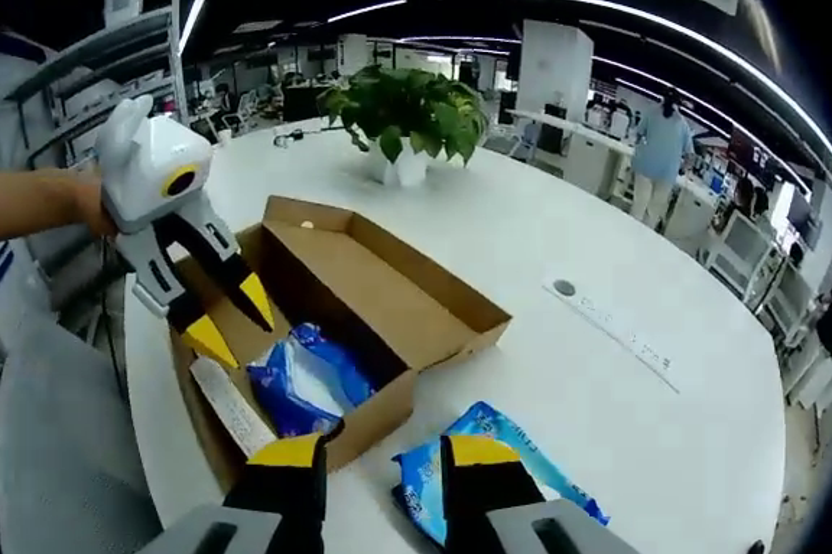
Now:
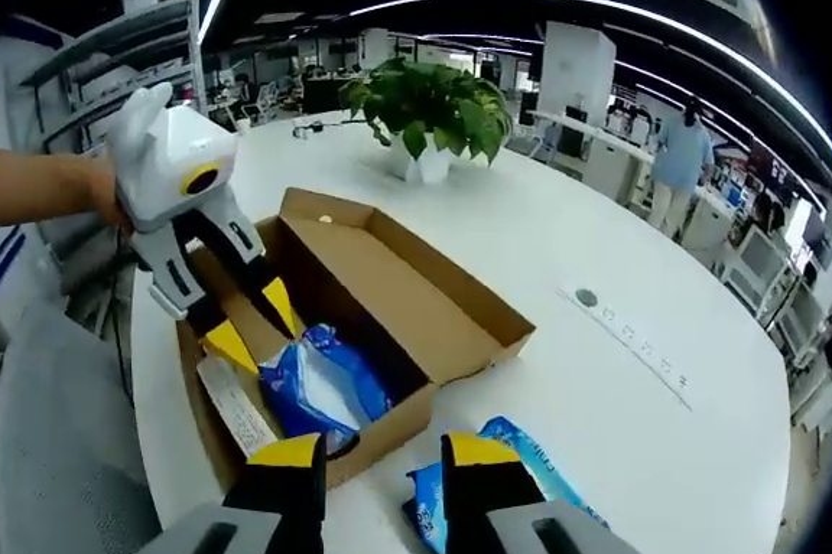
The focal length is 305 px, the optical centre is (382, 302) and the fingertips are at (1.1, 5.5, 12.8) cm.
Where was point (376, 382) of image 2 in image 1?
[360, 373]
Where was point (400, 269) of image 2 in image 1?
[382, 270]
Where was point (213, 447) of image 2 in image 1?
[209, 445]
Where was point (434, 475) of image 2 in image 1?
[420, 460]
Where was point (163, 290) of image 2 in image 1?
[146, 288]
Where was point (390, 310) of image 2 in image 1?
[373, 308]
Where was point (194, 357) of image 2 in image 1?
[187, 360]
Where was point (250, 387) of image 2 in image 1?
[240, 382]
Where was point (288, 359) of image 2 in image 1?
[276, 358]
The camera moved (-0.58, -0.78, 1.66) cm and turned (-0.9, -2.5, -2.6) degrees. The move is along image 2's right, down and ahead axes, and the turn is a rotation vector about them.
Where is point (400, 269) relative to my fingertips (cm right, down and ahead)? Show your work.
Same point in image 1: (382, 270)
Lens distortion: small
Without the rotation = (382, 270) rotated by (0.9, 2.5, 2.6) degrees = (397, 265)
Disparity in y = 265 − 269 = -4 px, too small to triangulate
Estimated depth ≈ 37.7 cm
Right of the camera = (x − centre x) × depth ÷ focal length = (400 − 382) × 37.7 ÷ 305 = 2.2 cm
Down from the camera = (y − centre y) × depth ÷ focal length = (269 − 302) × 37.7 ÷ 305 = -4.1 cm
Offset = (right, down, depth) − fingertips = (2.2, -4.1, 37.7) − (1.1, 5.5, 12.8) = (1.1, -9.6, 24.9) cm
Is that point where the fingertips would close? no
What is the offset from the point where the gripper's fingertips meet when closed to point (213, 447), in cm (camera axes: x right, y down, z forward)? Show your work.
Same point in image 1: (209, 445)
Lens distortion: too large to triangulate
Estimated depth ≈ 16.1 cm
Right of the camera ≈ -11.2 cm
Down from the camera ≈ 9.5 cm
Offset = (right, down, depth) − fingertips = (-11.2, 9.5, 16.1) − (1.1, 5.5, 12.8) = (-12.3, 4.0, 3.3) cm
Is that point where the fingertips would close? no
